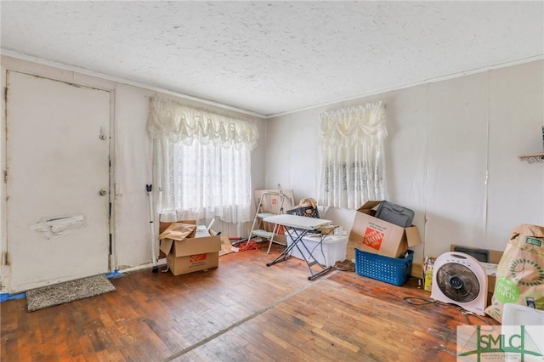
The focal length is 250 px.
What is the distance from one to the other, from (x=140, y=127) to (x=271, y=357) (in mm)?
2988

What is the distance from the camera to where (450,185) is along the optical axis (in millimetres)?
2881

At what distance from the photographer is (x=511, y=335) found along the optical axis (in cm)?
175

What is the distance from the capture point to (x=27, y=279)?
2529 millimetres

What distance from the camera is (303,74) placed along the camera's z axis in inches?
114

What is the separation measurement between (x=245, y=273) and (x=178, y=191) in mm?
1479

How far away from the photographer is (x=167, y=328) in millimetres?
1985

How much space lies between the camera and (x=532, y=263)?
193cm

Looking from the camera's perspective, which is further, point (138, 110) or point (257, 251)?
point (257, 251)

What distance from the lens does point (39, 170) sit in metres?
2.56

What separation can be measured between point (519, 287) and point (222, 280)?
2721 mm

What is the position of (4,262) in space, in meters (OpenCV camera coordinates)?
(-2.58, 0.78, 2.41)

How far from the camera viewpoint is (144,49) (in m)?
2.34

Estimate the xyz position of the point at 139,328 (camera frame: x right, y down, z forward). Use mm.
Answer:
(-1049, 1170, 1979)

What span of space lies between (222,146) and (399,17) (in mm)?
2930

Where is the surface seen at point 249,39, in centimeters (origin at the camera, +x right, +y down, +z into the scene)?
(-19, -122, 214)

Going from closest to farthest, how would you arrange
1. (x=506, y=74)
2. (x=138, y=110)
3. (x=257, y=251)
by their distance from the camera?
(x=506, y=74)
(x=138, y=110)
(x=257, y=251)

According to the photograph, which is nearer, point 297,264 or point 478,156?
point 478,156

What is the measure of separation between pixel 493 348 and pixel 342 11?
260 cm

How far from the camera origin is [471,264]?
225 cm

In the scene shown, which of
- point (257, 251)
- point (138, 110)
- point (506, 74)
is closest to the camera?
point (506, 74)

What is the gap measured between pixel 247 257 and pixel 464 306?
2603 mm
